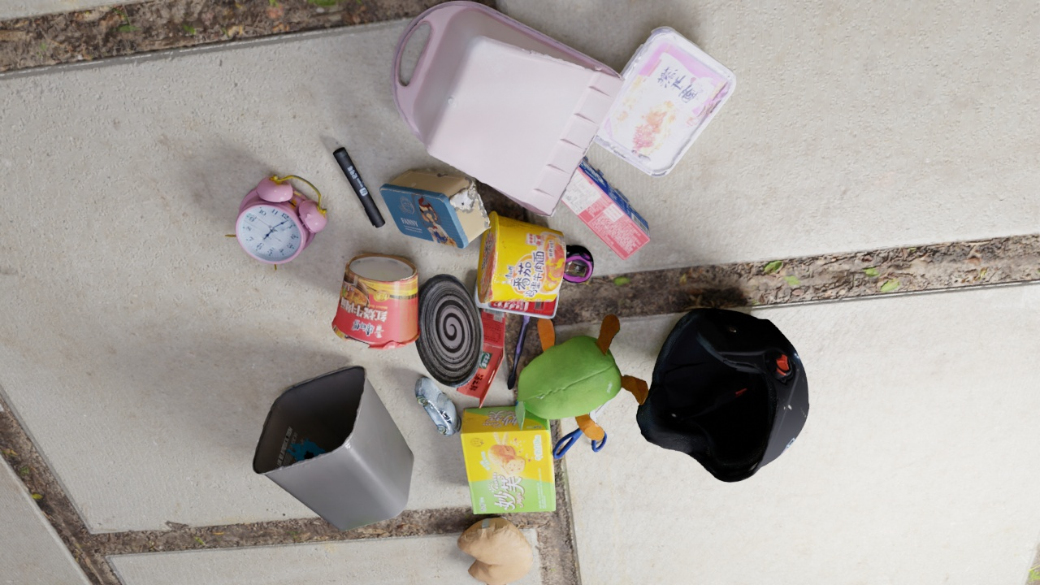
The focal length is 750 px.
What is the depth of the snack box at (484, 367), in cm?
120.0
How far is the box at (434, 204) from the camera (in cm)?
105.4
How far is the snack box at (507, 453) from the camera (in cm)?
136.2
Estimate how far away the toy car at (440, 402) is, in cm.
130.7
